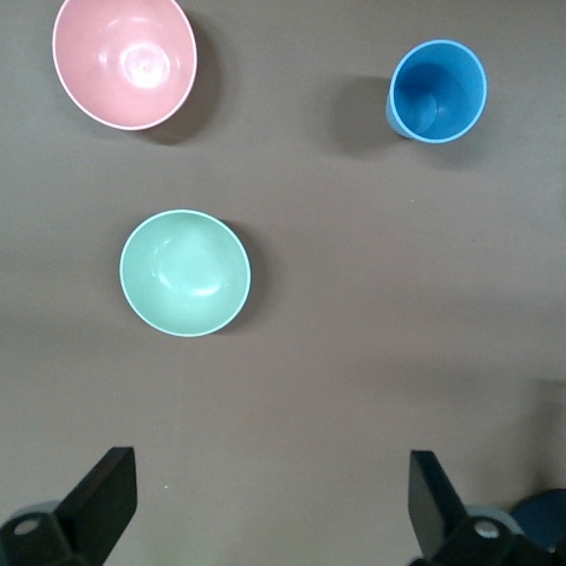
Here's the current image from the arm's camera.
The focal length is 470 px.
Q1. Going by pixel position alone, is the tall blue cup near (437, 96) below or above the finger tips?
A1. In the picture, the tall blue cup near (437, 96) is above the finger tips.

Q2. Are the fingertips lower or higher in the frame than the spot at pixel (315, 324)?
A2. The fingertips are lower in the frame.

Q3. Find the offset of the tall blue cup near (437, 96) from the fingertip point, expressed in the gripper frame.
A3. 0.151 m to the right, 0.224 m up and 0.350 m forward in the hand's frame.

